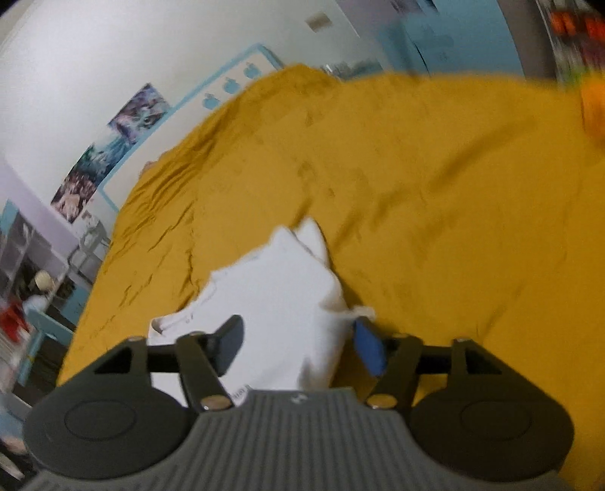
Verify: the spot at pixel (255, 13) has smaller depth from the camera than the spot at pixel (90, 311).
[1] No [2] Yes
[1]
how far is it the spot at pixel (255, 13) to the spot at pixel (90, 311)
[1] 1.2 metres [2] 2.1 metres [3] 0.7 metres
[2]
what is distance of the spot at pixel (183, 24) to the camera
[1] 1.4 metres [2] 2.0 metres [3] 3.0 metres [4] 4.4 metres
[1]
